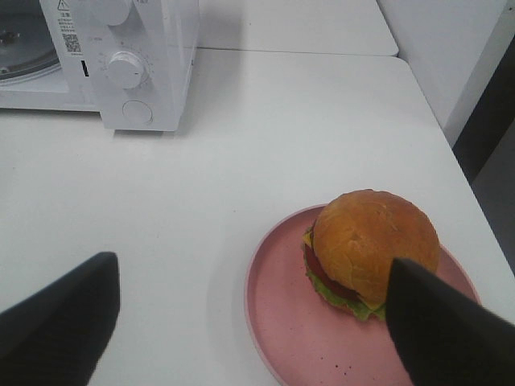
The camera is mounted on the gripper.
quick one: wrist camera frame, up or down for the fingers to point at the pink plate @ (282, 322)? Down.
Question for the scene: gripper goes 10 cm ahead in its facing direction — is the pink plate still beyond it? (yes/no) Yes.
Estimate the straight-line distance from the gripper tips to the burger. 19 cm.
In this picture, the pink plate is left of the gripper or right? Right.
